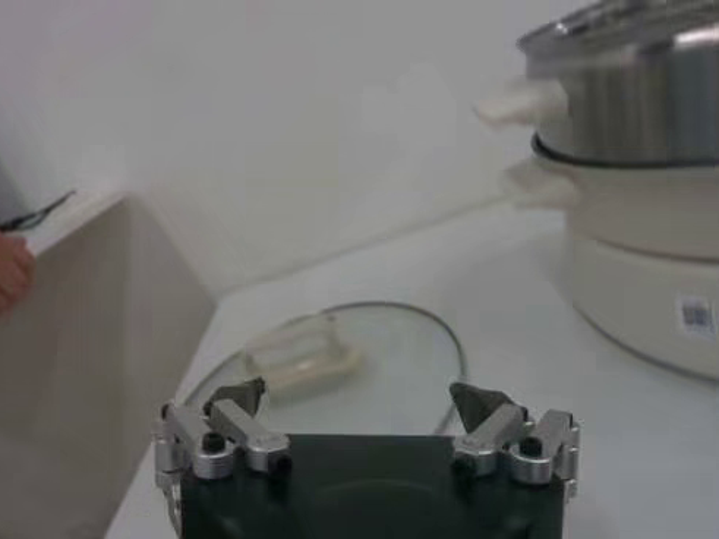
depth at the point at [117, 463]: 86.7 cm.
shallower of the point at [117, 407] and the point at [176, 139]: The point at [176, 139].
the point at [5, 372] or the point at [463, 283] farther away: The point at [5, 372].
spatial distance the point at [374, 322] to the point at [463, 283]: 10.5 cm.
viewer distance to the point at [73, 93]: 60.7 cm.
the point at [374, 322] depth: 49.9 cm.
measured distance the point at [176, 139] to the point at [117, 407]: 48.2 cm.
